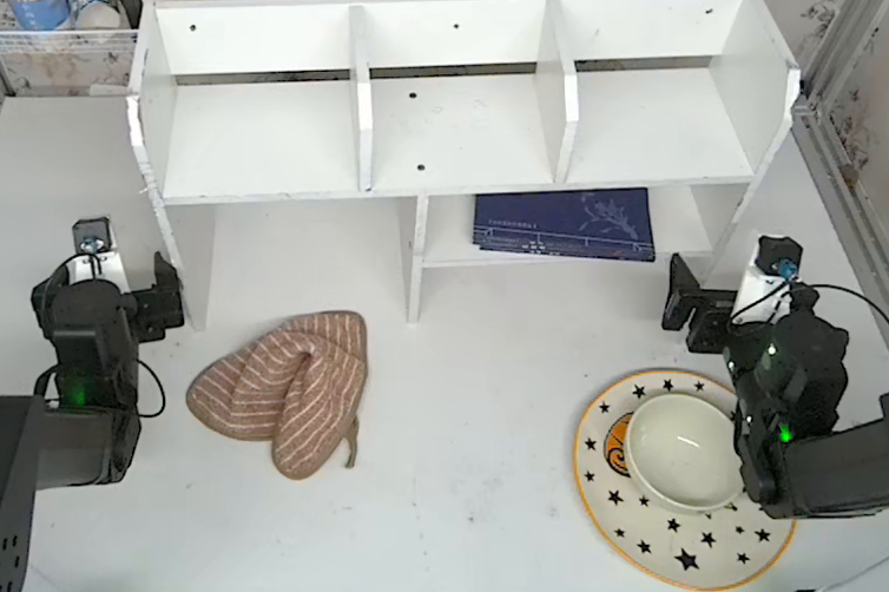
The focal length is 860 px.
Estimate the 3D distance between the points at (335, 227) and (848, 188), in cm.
70.1
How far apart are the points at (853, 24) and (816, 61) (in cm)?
8.5
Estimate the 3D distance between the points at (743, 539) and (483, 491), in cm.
25.0
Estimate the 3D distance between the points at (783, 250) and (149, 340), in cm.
61.2
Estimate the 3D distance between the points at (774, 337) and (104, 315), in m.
0.558
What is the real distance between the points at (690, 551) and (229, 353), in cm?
50.9
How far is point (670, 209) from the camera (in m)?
0.945
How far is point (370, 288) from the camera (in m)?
1.006
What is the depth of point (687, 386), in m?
0.923
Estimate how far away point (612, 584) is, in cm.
81.2
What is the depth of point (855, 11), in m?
1.156
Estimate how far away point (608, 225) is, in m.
0.900
